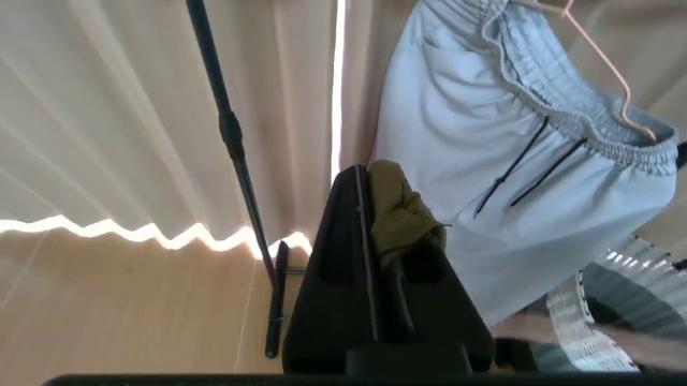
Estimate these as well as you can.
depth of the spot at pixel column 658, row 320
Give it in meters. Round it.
0.91
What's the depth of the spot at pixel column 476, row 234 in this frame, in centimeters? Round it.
62
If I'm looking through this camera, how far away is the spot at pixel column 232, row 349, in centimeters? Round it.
119
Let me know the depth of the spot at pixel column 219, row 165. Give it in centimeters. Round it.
101
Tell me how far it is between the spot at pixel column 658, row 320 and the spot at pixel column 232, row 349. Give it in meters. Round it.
1.25
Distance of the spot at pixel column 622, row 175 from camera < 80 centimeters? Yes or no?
Yes
